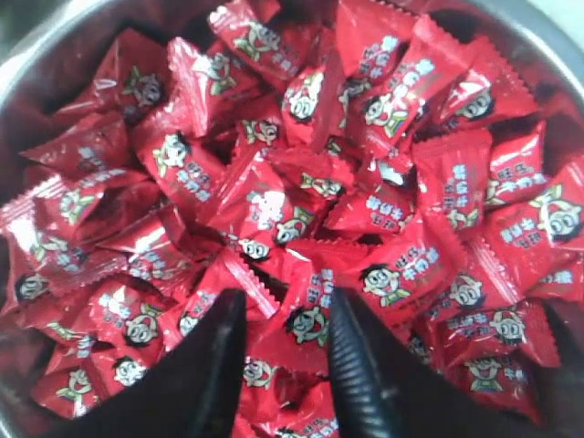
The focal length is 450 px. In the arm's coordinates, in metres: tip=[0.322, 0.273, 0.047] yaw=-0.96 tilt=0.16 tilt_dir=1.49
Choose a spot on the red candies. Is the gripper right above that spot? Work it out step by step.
Red candies: pixel (274, 210)
Going straight down, the gripper lands at: (297, 280)
Offset right in the picture ≈ -0.009 m
Offset up in the picture ≈ 0.021 m
Picture right, in the arm's axes = (cos(yaw), sin(yaw)) = (cos(-0.96), sin(-0.96)) = (0.574, -0.819)
Picture up, in the arm's axes = (-sin(yaw), cos(yaw)) = (0.819, 0.574)
Move = offset right × picture right + offset up × picture up = -0.009 × (0.574, -0.819) + 0.021 × (0.819, 0.574) = (0.012, 0.019) m
Target = tip + move = (0.322, 0.273) + (0.012, 0.019) = (0.334, 0.292) m
Distance to move = √(0.012² + 0.019²) = 0.022 m
Lined up (within 0.02 m)? 0.022 ≥ 0.02, so no
